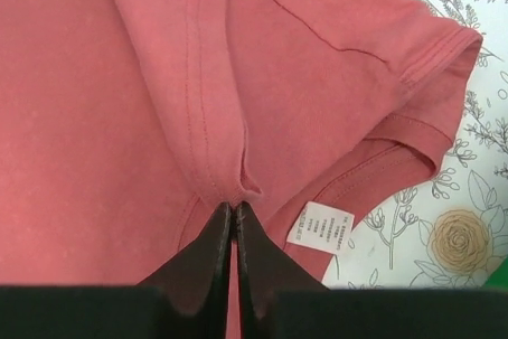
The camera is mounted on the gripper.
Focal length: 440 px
Query: Does the white label at x=322, y=228 fit in 20 millimetres of space side to side? (Y/N)
Result: N
